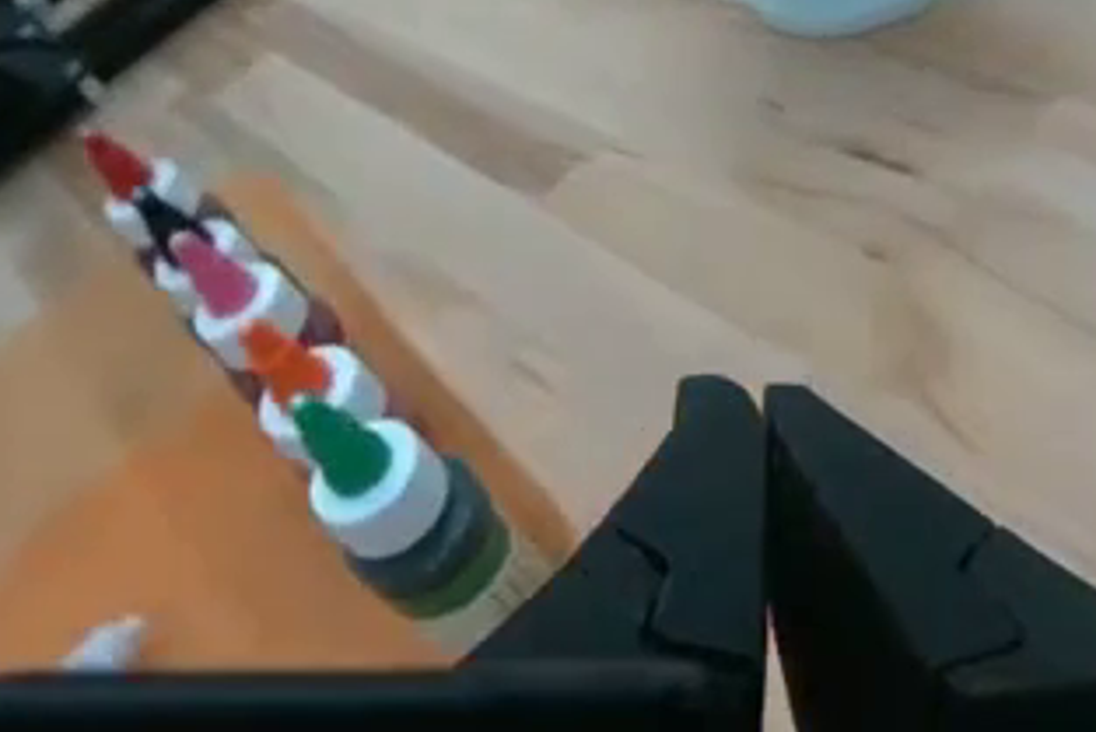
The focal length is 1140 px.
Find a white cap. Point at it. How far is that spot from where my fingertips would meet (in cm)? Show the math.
Where the fingertips would meet: pixel (760, 423), depth ~ 10.9 cm
White cap: pixel (383, 520), depth ~ 24.1 cm
Forward = object depth - fingertip depth = 24.1 - 10.9 = 13.2 cm
Right of the fingertips ~ -6.7 cm
Down from the fingertips ~ 4.3 cm
Straight-line distance = sqrt(forward**2 + right**2 + down**2) = sqrt(13.2**2 + (-6.7)**2 + 4.3**2) = 15.4 cm
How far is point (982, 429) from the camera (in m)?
0.312
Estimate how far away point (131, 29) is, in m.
0.702
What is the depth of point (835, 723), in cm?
7.8
